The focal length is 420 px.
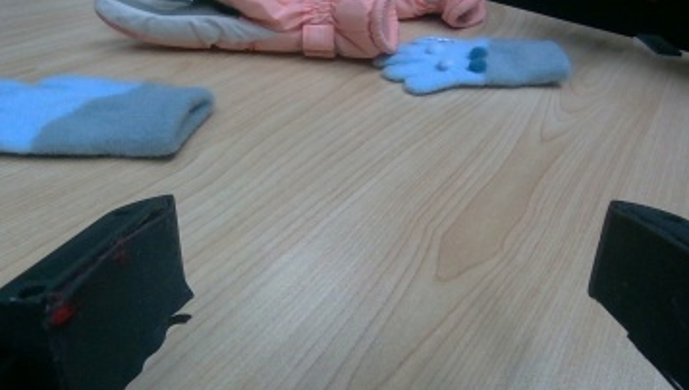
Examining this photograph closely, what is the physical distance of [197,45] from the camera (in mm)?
294

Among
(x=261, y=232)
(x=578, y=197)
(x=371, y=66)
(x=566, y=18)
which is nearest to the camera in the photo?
(x=261, y=232)

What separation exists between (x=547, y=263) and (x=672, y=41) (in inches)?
14.01

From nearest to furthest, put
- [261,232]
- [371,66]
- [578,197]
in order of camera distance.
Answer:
[261,232] < [578,197] < [371,66]

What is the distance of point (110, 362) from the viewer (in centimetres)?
6.6

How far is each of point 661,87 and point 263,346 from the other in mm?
339

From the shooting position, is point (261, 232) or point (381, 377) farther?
point (261, 232)

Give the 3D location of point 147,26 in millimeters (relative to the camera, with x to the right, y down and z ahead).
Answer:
(-131, -113, 280)

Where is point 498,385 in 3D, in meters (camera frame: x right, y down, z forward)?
(0.048, 0.059, 0.129)

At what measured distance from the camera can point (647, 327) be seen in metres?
0.08

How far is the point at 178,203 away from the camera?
18.3cm

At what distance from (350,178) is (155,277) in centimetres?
13.2

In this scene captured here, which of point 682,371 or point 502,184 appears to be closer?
point 682,371

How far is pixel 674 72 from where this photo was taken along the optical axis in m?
0.33

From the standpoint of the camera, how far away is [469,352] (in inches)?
5.41

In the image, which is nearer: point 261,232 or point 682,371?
point 682,371

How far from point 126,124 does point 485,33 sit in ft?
1.00

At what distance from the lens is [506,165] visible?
0.22 metres

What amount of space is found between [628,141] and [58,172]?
30.6cm

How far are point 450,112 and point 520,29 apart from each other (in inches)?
7.33

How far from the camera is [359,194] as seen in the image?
195mm

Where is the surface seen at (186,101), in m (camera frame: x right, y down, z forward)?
(-0.081, -0.048, 0.216)

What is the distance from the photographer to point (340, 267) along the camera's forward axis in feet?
0.53
